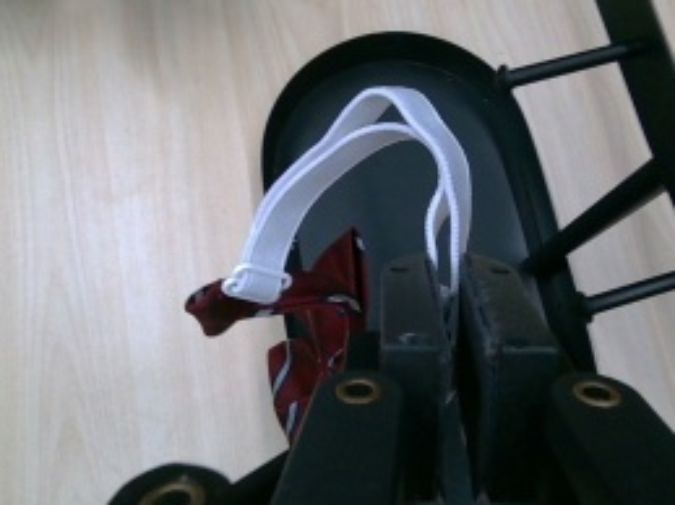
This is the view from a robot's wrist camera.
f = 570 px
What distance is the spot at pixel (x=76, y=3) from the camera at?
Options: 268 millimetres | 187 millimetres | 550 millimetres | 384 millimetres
384 millimetres
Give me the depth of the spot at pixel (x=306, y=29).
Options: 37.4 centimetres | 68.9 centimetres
37.4 centimetres
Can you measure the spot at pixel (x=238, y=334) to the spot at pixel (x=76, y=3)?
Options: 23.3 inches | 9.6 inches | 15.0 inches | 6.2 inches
9.6 inches
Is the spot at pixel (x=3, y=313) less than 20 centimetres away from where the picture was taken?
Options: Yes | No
No
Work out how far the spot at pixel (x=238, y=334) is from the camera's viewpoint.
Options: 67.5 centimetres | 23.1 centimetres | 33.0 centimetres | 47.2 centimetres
33.0 centimetres
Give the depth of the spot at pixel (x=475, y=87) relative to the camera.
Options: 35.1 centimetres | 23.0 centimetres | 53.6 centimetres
35.1 centimetres
